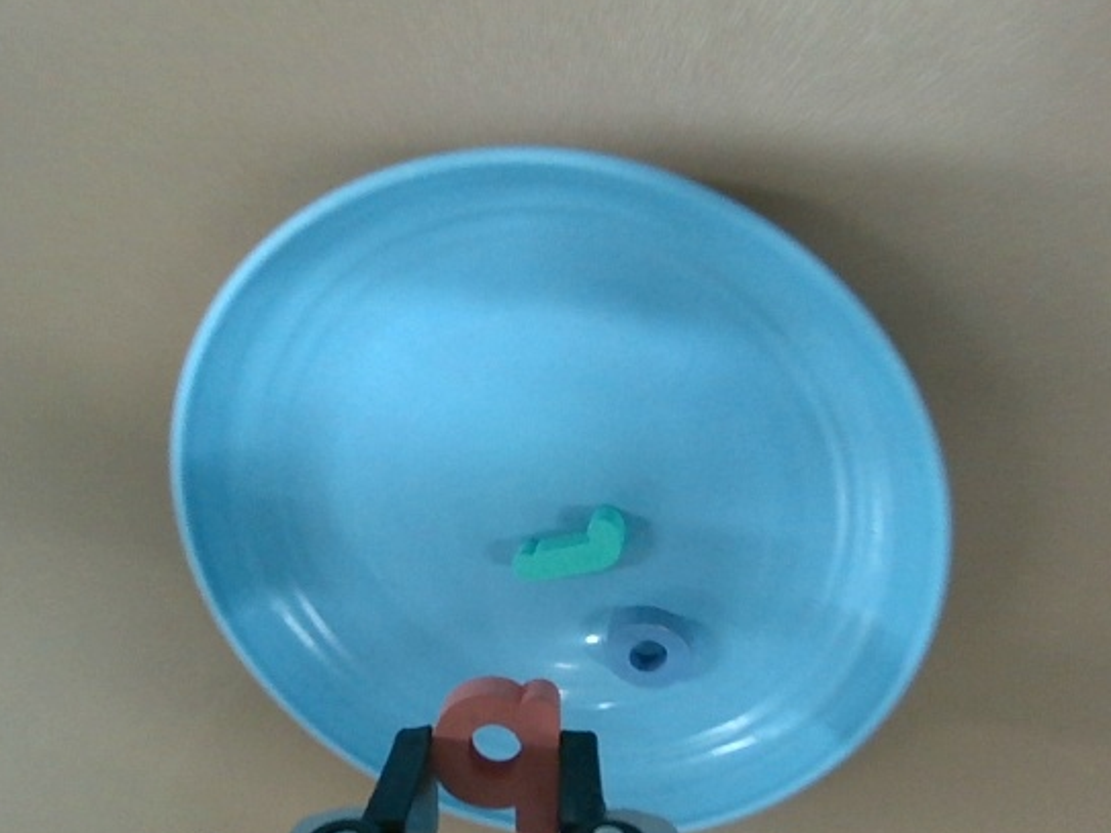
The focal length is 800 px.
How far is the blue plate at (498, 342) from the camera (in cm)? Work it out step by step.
True size ≈ 19.0 cm
Edge pixels: (175, 410), (951, 548)
Apparent size = √((951 - 175)² + (548 - 410)²) = 788 px
Depth = focal length · true size / apparent size = 800 · 19.0 / 788 = 19.3 cm
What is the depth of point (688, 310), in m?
0.185
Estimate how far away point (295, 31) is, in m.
0.180
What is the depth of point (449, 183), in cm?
16.8
